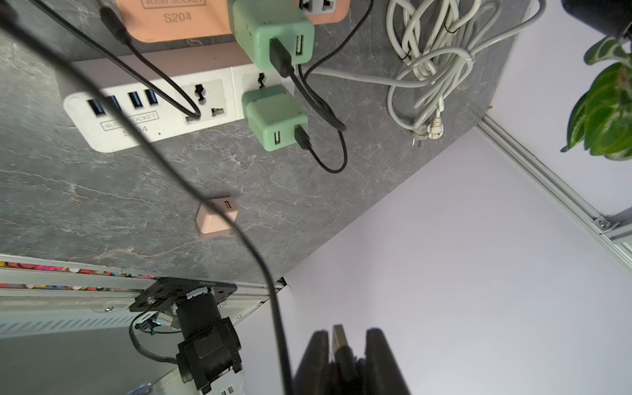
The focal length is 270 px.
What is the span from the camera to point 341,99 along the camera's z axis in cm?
34.6

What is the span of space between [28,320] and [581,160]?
0.956 m

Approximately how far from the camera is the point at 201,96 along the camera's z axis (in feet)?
0.719

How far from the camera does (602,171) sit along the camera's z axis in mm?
513

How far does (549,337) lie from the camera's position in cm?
56.9

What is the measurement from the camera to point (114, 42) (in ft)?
0.627

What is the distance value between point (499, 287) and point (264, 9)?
73.1cm

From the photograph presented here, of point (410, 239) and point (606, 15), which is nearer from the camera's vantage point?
point (606, 15)

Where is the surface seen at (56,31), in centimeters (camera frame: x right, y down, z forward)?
(-15.3, -9.3, 17.4)

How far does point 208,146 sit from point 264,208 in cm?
16.3

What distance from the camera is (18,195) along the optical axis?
236mm

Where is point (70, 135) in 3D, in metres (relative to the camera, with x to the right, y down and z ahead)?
(-0.183, -0.044, 0.221)

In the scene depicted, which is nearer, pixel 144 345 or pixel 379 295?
pixel 144 345

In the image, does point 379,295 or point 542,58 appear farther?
point 379,295

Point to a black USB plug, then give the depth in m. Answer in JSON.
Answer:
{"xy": [344, 360], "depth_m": 0.078}

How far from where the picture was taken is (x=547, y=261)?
60.5cm

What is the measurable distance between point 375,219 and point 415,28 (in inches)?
20.45

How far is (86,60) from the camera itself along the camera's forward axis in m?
0.191
